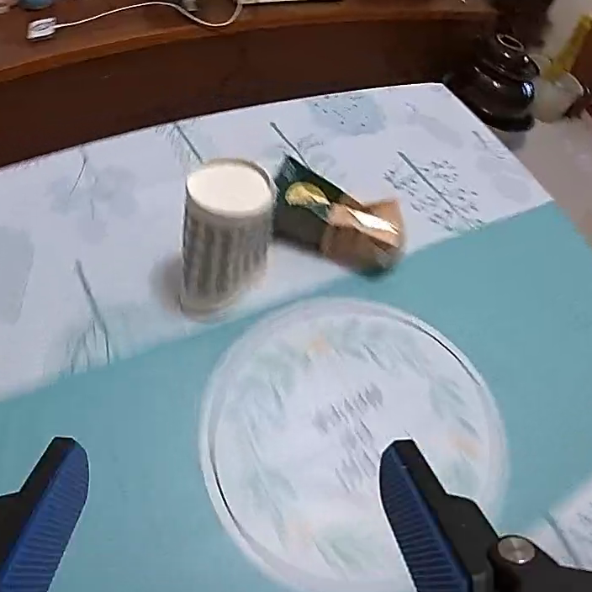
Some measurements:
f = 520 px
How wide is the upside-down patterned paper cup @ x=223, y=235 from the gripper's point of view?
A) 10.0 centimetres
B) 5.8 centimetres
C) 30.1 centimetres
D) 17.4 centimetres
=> B) 5.8 centimetres
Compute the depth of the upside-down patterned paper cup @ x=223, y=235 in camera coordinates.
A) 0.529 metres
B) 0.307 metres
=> B) 0.307 metres
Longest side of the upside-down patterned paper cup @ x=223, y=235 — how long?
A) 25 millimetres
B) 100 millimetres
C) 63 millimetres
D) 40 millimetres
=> B) 100 millimetres
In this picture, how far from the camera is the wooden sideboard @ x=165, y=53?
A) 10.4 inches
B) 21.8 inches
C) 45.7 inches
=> C) 45.7 inches
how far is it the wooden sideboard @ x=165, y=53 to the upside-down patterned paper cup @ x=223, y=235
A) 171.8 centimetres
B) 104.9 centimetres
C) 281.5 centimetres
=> B) 104.9 centimetres
